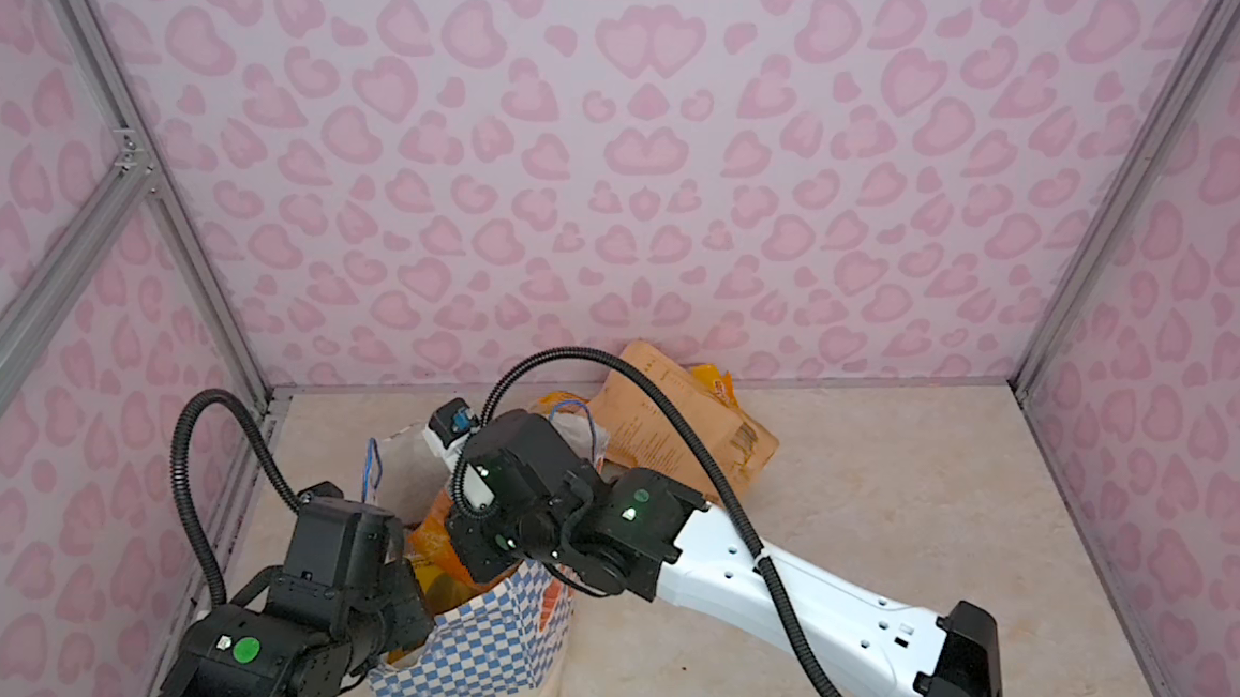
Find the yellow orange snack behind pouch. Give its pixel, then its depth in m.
(707, 372), 1.184 m
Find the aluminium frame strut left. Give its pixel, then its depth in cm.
(76, 253), 80.5 cm
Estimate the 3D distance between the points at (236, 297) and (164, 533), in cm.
34.1
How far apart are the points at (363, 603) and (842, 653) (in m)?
0.34
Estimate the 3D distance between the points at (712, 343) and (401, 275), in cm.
46.1
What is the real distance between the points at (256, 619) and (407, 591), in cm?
16.6
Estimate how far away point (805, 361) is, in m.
1.24
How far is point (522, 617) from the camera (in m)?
0.75
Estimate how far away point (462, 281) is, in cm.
111.3
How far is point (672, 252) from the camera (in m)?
1.09
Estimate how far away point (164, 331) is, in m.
1.02
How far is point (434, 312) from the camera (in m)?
1.15
